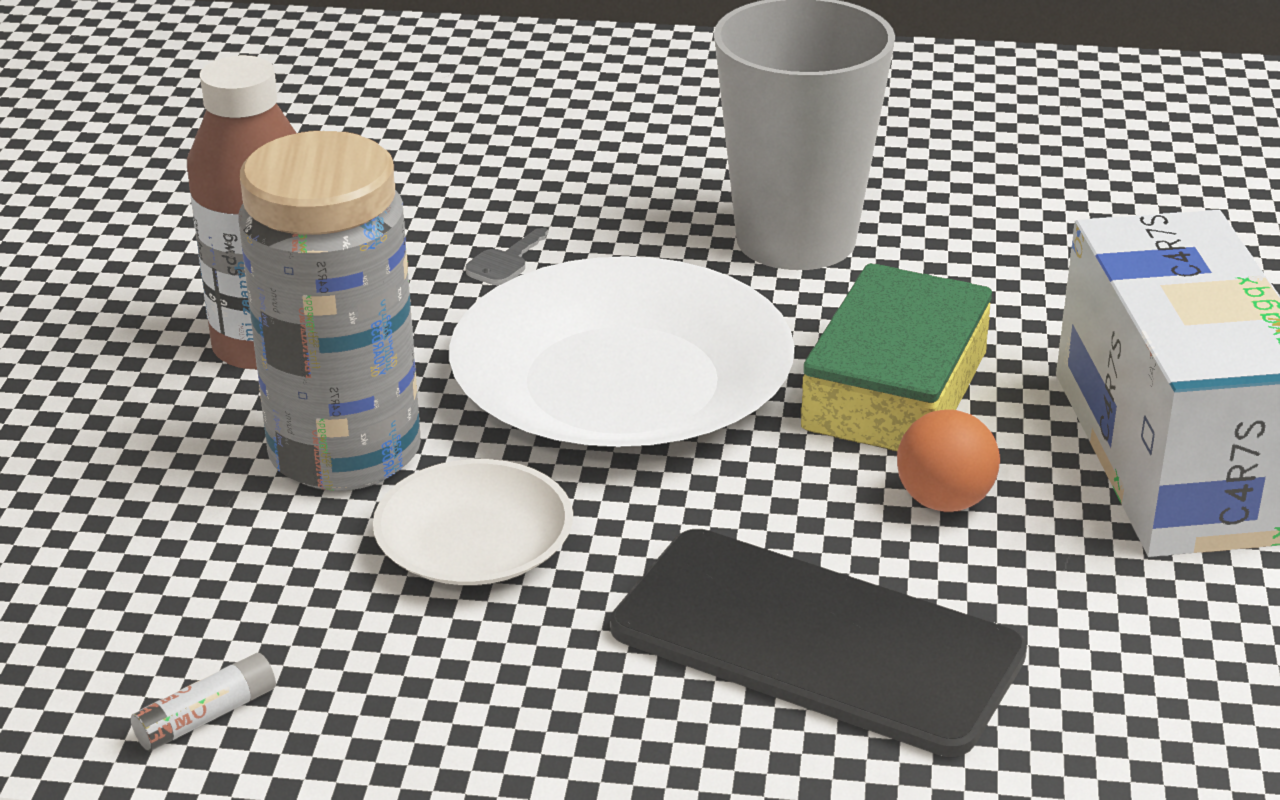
How far off is the jar at (330, 308) from whoever took this picture in cm? 82.6cm or so.
How far off is pixel (502, 406) from whoever took this picture in cm? 90.1cm or so.
How far off is the box at (1177, 377) from whoever took this picture in cm? 80.7cm or so.
